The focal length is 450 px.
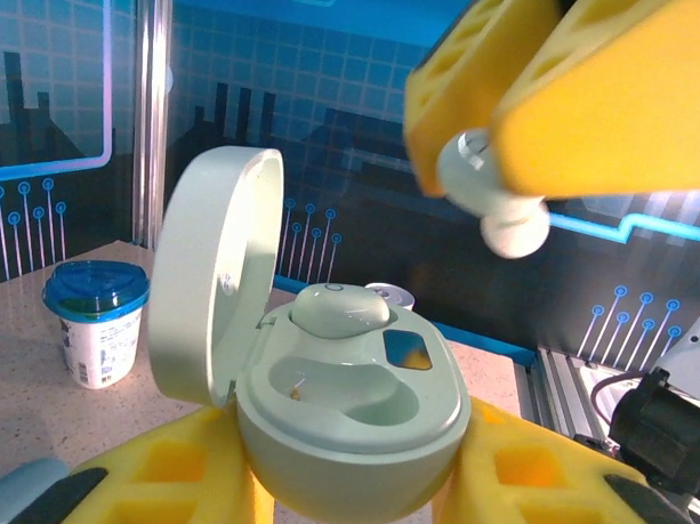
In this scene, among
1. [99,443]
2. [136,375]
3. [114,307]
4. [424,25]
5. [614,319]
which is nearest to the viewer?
[99,443]

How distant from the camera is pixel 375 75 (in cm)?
66.2

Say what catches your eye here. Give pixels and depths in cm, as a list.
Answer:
- hollow (363, 391): 7.8 cm

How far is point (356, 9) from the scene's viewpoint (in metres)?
0.640

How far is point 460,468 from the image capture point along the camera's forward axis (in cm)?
6.4

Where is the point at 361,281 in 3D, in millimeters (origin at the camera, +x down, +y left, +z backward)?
(33, -19, -769)

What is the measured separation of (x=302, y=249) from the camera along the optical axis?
2.563 feet

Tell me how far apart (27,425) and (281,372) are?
437 mm

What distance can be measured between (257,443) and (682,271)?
750 mm

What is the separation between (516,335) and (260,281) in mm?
692

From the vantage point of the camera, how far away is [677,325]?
656 millimetres

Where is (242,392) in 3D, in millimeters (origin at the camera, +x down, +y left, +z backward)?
(21, 17, -71)

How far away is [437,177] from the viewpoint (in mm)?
93

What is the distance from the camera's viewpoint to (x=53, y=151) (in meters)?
0.623

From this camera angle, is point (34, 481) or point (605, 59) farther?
point (34, 481)

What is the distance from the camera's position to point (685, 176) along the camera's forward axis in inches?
2.67

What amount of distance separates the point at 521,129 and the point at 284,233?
72.6 cm

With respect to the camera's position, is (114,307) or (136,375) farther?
(136,375)
